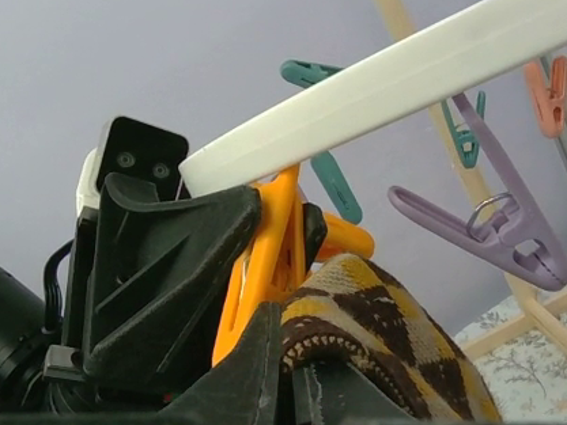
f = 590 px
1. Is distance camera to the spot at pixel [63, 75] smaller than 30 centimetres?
No.
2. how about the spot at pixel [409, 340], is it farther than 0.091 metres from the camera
Yes.
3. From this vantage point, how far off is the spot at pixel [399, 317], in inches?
5.4 inches.
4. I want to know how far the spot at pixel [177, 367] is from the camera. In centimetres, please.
19.5 centimetres.
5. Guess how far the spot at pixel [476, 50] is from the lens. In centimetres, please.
13.7 centimetres.
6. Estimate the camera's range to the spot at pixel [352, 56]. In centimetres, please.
80.8 centimetres.
